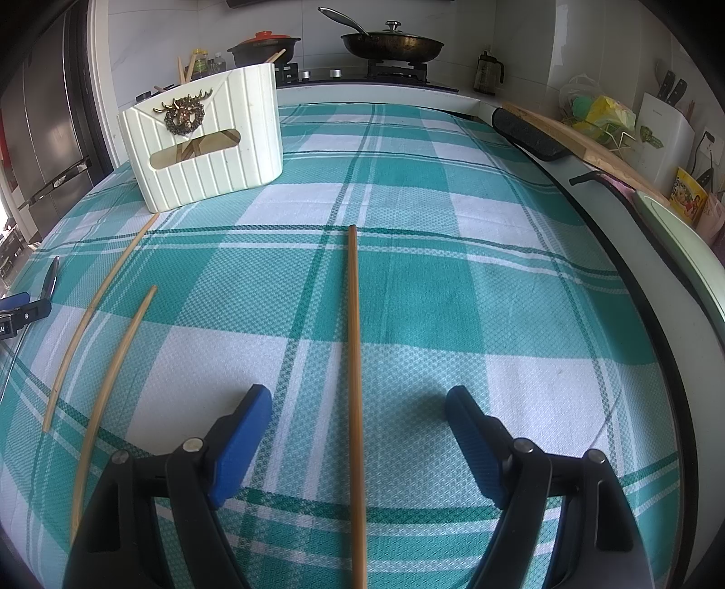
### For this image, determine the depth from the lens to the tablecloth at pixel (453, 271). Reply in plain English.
The image puts the tablecloth at pixel (453, 271) at a depth of 16.9 centimetres.

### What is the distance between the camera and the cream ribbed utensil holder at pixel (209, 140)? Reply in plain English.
Looking through the camera, the cream ribbed utensil holder at pixel (209, 140) is about 19.1 centimetres away.

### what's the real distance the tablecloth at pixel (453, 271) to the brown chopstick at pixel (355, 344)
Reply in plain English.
Between the tablecloth at pixel (453, 271) and the brown chopstick at pixel (355, 344), the distance is 8.2 centimetres.

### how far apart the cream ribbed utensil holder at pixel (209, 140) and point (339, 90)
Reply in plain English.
The direct distance between the cream ribbed utensil holder at pixel (209, 140) and point (339, 90) works out to 48.5 centimetres.

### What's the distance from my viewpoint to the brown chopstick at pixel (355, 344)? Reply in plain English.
The distance between the camera and the brown chopstick at pixel (355, 344) comes out to 13.5 centimetres.

